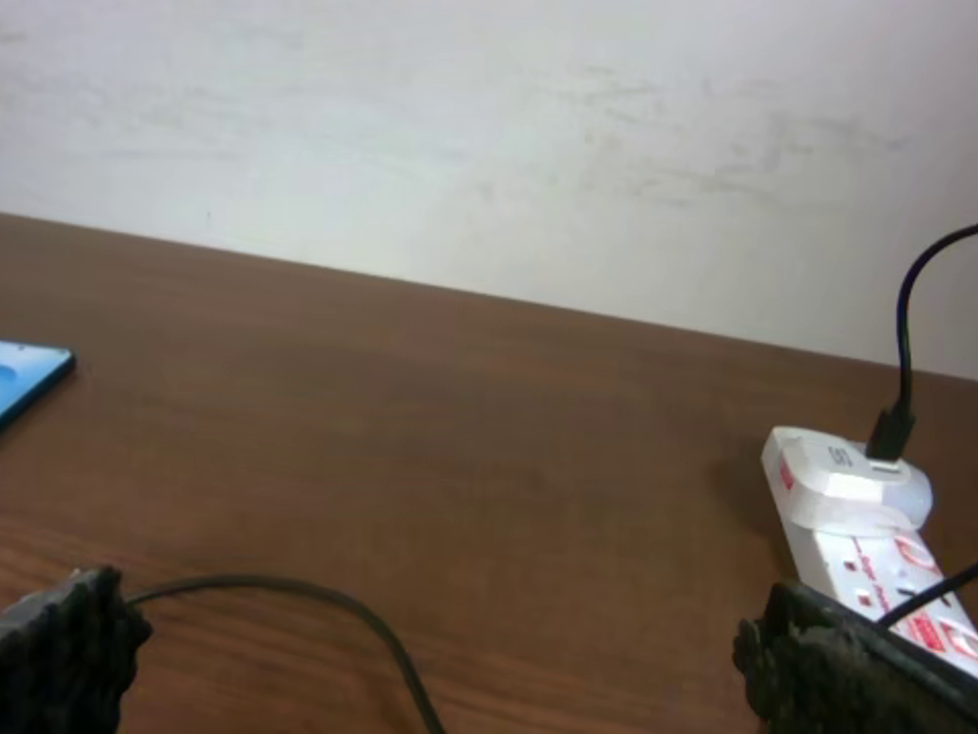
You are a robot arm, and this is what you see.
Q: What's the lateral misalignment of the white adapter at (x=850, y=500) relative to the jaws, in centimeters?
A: 20.0 right
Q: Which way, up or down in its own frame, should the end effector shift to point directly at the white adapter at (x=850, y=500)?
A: down
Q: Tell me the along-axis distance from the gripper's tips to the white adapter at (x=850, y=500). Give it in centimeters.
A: 20.0
